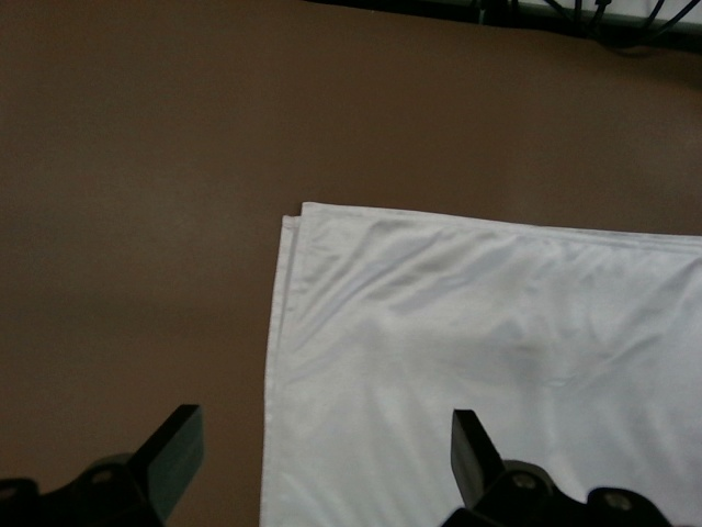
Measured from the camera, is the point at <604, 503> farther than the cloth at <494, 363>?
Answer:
No
